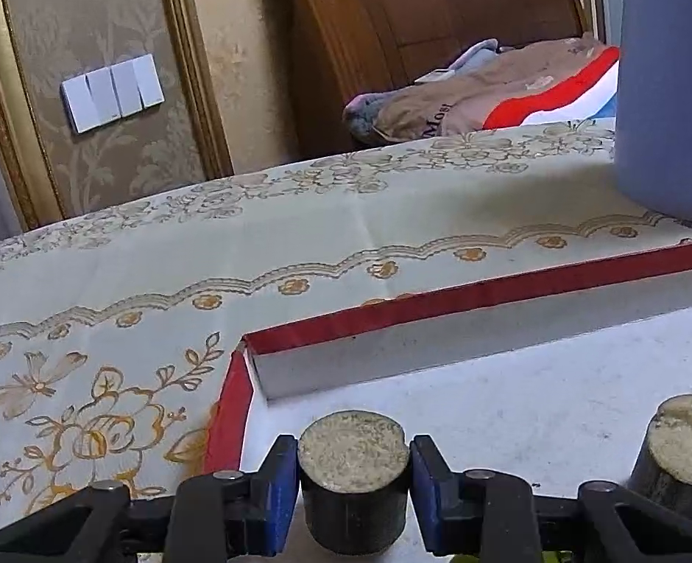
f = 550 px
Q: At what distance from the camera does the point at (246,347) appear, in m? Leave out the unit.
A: 0.21
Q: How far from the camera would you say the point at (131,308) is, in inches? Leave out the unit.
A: 13
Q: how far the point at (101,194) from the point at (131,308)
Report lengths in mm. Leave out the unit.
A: 593
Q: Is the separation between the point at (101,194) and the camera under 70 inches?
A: yep
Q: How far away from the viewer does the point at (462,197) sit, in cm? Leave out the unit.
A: 40
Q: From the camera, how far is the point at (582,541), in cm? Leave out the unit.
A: 8
